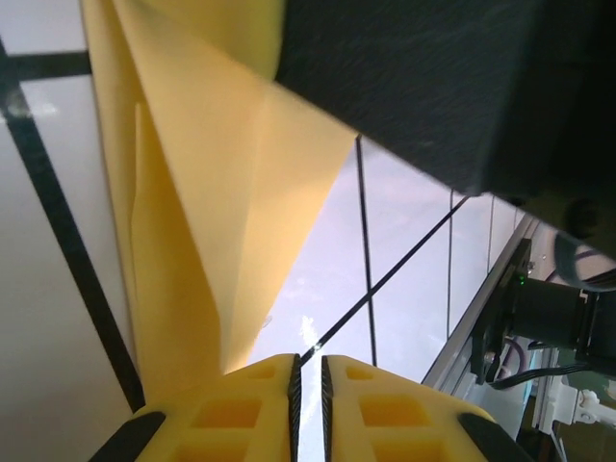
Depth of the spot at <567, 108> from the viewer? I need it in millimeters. 58
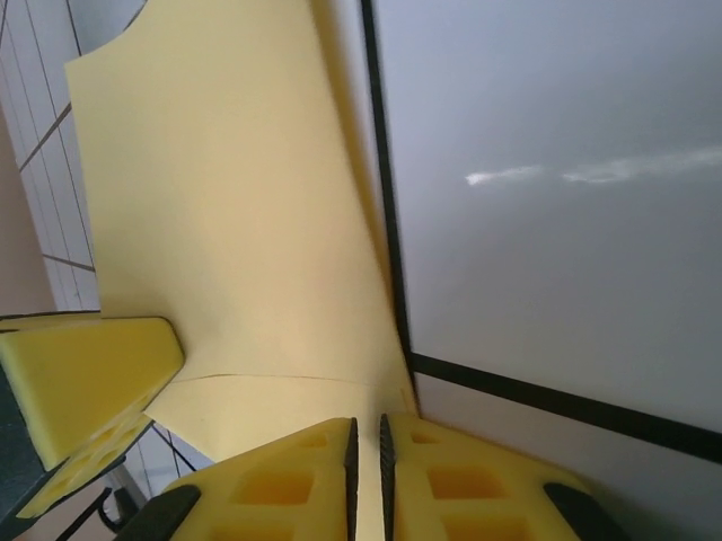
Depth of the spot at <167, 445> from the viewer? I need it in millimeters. 267
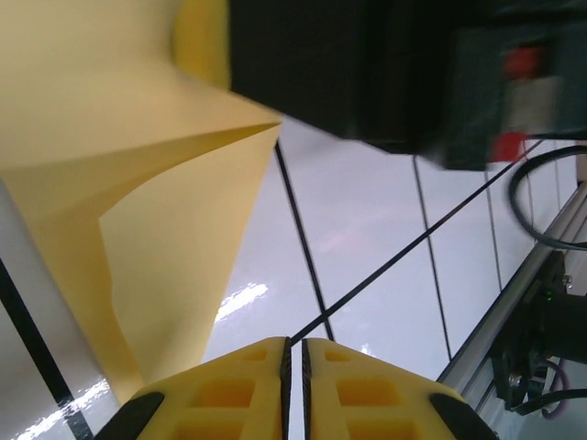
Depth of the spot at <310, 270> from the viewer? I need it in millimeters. 164
